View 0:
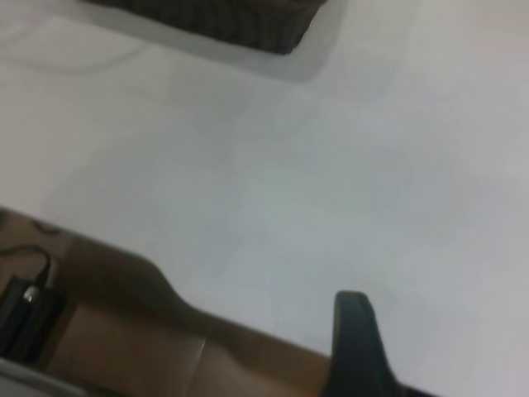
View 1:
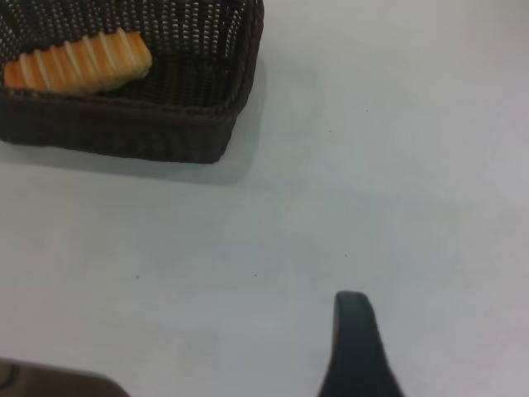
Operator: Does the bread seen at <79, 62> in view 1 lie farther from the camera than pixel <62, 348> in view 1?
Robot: yes
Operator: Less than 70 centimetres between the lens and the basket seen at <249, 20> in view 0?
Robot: yes
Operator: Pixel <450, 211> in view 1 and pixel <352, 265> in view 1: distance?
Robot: 12.1 centimetres
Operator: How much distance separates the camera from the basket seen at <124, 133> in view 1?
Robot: 47.3 centimetres
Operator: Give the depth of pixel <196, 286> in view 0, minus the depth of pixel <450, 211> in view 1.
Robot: -9.4 centimetres
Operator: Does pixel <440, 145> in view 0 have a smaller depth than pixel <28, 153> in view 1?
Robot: yes
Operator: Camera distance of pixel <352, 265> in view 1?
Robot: 47.6 centimetres
